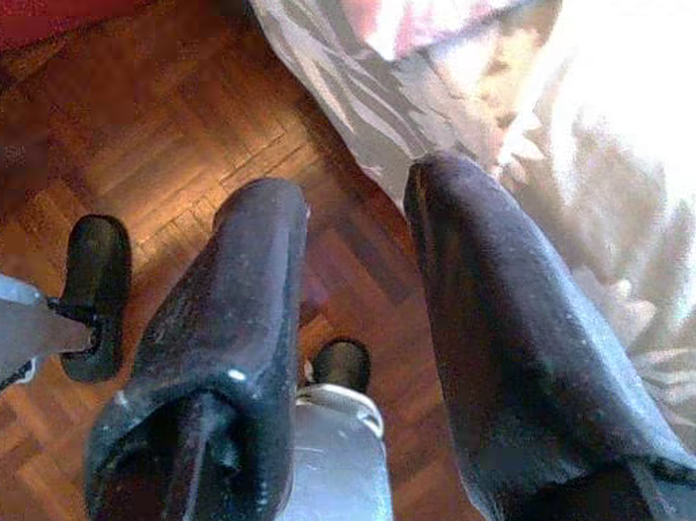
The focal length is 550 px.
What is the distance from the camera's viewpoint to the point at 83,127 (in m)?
0.646

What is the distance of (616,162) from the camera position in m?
0.241

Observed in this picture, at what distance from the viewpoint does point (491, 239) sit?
0.068 meters

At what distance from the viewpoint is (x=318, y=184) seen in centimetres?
64.8

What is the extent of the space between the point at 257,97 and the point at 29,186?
29.9 centimetres

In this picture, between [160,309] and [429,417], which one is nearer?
[160,309]

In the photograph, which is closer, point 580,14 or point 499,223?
point 499,223

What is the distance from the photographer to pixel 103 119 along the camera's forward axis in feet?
2.118

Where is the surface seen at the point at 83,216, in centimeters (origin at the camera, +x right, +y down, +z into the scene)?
(-32.1, -5.3, 64.7)

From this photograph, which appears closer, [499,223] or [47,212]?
[499,223]

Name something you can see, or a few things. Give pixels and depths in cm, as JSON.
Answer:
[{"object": "grey patterned bed skirt", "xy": [311, 51], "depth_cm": 37.8}]

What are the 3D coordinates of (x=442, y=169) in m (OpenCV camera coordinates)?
(0.015, -0.015, 0.088)

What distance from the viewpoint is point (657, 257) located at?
0.250 meters

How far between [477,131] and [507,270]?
0.229 meters

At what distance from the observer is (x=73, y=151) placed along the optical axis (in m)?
0.648

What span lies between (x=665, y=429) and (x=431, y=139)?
0.275 metres

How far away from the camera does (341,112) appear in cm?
41.7

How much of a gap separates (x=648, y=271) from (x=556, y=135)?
7.9cm
